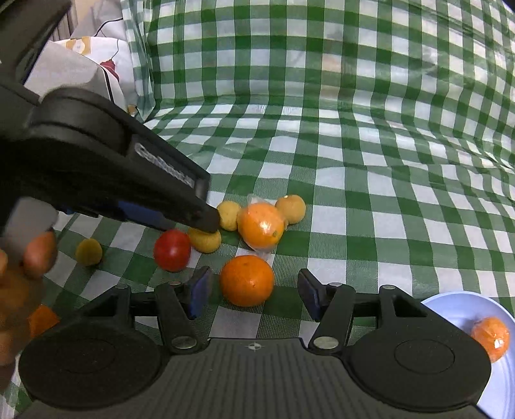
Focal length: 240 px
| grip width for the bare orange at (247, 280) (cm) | 3.8 |
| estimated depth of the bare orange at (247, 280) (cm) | 15.5 |
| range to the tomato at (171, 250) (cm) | 17.6 |
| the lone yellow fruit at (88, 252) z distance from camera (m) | 0.177 |
